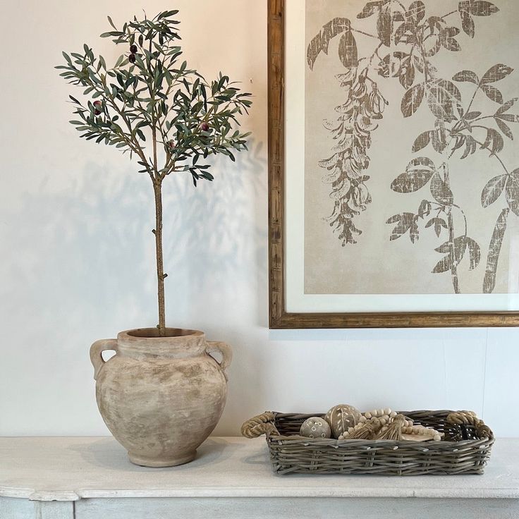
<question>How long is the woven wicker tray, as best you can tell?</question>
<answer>50 cm</answer>
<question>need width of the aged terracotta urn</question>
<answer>28 cm</answer>
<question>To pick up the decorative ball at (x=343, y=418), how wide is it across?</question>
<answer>7 cm</answer>
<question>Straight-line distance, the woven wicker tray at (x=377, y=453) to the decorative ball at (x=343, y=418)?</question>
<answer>16 cm</answer>
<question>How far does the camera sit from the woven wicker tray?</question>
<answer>188 cm</answer>
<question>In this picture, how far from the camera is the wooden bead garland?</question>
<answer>197 cm</answer>
